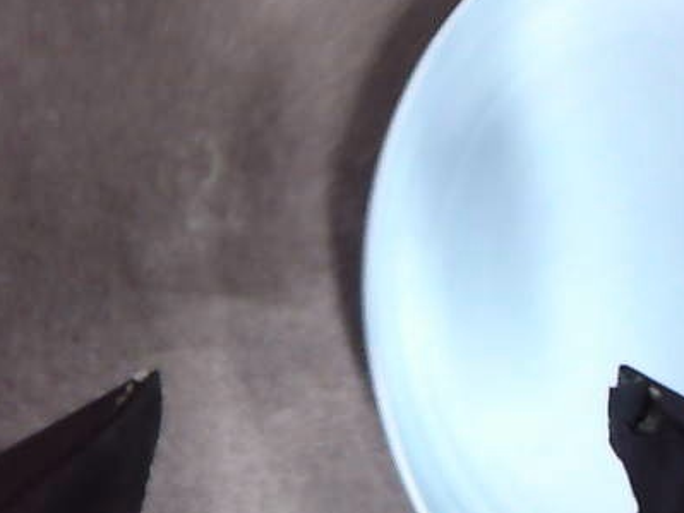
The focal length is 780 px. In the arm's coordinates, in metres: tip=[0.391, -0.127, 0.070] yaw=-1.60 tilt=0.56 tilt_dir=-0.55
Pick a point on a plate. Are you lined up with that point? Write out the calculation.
Plate: pixel (650, 167)
Going straight down, the gripper lands at: (321, 378)
Error right in the picture ≈ 0.087 m
Error up in the picture ≈ 0.055 m
Picture right, in the arm's axes = (cos(yaw), sin(yaw)) = (cos(-1.60), sin(-1.60)) = (-0.029, -1.000)
Picture up, in the arm's axes = (-sin(yaw), cos(yaw)) = (1.000, -0.029)
Move = error right × picture right + error up × picture up = 0.087 × (-0.029, -1.000) + 0.055 × (1.000, -0.029) = (0.052, -0.089) m
New position = tip + move = (0.391, -0.127) + (0.052, -0.089) = (0.443, -0.216) m
Distance to move = √(0.052² + (-0.089)²) = 0.103 m
Lined up (within 0.02 m)? 0.103 ≥ 0.02, so no
